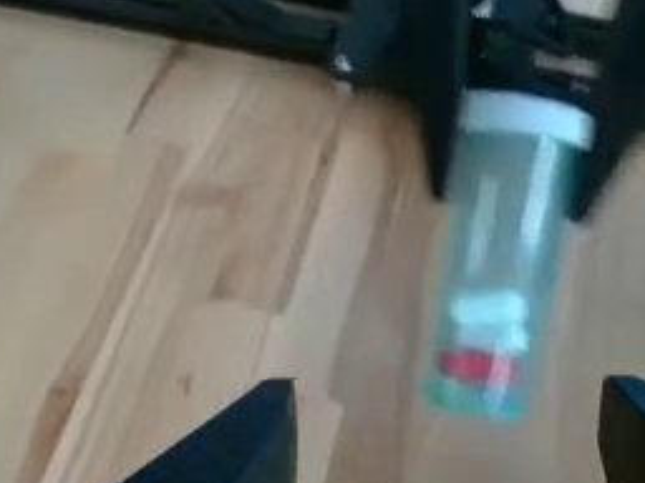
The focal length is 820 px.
<question>Tell me if the point at (31, 18) is nearer to the camera than 0.4 m. Answer yes or no.</question>
<answer>no</answer>
<question>Would you say the point at (263, 225) lies more than 0.7 m from where the camera is? Answer yes or no.</question>
<answer>no</answer>
<question>Based on this photo, what's the distance between the point at (278, 285) and the point at (409, 260)?</question>
<answer>Somewhere around 0.08 m.</answer>
